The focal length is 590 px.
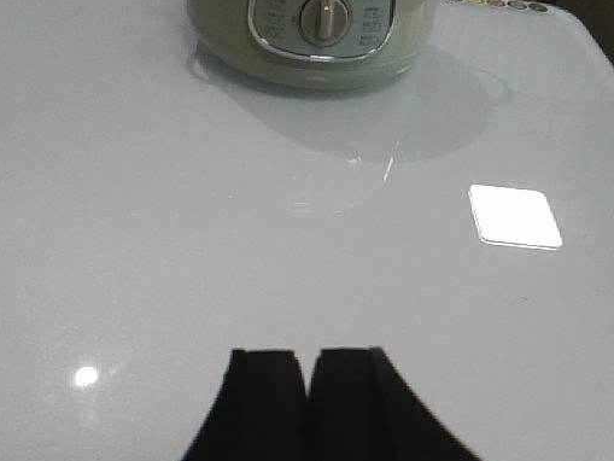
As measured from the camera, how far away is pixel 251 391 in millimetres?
100

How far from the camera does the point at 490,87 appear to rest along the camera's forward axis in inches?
24.48

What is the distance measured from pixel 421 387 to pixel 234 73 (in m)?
0.367

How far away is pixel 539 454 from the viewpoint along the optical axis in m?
0.327

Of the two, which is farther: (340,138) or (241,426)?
(340,138)

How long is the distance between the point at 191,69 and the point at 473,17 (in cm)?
37.5

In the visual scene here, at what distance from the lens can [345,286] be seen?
0.396 meters

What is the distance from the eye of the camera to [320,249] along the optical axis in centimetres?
41.9

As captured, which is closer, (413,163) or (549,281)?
(549,281)

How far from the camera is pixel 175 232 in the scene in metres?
0.414

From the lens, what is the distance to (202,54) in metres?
0.600

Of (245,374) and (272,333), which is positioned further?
(272,333)

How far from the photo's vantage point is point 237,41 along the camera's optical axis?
524 mm

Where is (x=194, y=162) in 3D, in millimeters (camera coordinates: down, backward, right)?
(-54, -474, -90)

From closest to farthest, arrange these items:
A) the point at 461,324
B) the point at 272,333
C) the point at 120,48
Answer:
the point at 272,333
the point at 461,324
the point at 120,48

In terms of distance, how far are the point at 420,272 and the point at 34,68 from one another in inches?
15.52

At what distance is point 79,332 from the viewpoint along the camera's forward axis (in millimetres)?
347

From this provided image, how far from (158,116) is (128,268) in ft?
0.584

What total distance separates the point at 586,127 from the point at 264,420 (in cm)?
58.2

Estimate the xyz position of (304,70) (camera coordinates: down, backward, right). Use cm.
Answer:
(-14.0, -52.3, -0.2)

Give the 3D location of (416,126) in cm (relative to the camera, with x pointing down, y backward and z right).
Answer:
(-9.6, -55.1, 10.1)

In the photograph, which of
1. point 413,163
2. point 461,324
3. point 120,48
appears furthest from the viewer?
point 120,48

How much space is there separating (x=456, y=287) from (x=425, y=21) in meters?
0.270
